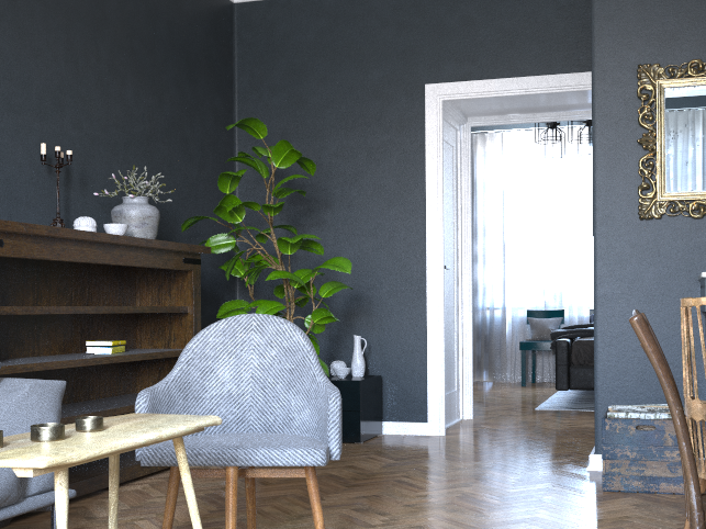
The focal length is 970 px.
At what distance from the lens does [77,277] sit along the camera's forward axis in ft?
16.0

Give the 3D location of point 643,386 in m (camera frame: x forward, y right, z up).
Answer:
(4.80, 1.45, -0.61)

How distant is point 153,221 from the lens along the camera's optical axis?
16.3ft

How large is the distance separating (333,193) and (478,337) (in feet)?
15.5

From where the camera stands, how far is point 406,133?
21.1 feet

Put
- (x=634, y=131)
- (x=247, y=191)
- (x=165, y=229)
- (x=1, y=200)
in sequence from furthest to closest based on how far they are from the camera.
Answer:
(x=247, y=191) → (x=165, y=229) → (x=634, y=131) → (x=1, y=200)

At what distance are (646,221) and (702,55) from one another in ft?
2.79

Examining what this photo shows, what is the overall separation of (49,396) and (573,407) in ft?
17.8

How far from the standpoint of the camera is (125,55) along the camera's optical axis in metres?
5.47

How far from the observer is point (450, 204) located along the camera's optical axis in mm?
6948

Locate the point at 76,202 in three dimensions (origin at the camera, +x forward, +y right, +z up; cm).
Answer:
(498, -140, 31)

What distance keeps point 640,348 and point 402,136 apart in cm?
233

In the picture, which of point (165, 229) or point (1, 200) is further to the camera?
point (165, 229)

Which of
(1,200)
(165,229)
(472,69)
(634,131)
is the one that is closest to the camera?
(1,200)

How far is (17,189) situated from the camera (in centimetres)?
453

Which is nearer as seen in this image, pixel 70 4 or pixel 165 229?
pixel 70 4

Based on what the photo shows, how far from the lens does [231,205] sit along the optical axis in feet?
17.5

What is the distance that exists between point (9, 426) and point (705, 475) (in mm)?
2135

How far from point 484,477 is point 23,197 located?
2.55m

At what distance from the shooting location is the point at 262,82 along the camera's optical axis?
6.75 metres

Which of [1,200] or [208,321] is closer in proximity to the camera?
[1,200]

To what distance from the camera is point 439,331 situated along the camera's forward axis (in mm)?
6269

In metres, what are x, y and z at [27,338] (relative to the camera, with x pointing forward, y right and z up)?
(4.50, -1.49, -0.34)
